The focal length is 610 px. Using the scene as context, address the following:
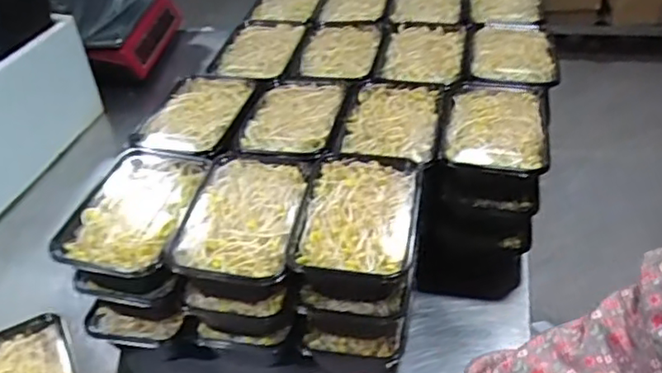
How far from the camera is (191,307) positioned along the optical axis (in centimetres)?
63.3

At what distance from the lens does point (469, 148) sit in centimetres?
70.7

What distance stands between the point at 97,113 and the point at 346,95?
57.7 cm

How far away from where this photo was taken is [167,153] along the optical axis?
73.3 cm

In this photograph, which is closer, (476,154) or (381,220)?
(381,220)

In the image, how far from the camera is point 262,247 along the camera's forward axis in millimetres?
613

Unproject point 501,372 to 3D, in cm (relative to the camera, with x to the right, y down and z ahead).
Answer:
(13.8, 15.0, 49.4)

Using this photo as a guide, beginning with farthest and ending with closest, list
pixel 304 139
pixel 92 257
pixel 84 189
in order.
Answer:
1. pixel 84 189
2. pixel 304 139
3. pixel 92 257

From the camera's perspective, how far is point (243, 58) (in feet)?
3.062

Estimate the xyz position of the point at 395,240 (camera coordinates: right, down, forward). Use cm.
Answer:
(6.5, 5.4, 60.9)

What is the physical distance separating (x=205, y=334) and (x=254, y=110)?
304mm

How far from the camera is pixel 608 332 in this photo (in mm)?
462

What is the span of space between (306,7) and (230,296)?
0.620m

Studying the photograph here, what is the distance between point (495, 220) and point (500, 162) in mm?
99

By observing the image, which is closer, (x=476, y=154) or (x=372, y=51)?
(x=476, y=154)

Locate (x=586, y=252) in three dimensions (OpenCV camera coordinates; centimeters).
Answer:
(88.7, 23.1, 212.4)

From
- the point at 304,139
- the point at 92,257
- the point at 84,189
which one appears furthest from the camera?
the point at 84,189

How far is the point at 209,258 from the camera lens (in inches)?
23.65

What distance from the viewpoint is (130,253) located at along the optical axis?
24.41 inches

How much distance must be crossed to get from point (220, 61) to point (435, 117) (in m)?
0.348

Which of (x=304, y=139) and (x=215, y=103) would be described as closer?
(x=304, y=139)

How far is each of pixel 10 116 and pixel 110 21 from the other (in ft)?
1.161

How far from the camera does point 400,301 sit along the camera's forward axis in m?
0.623
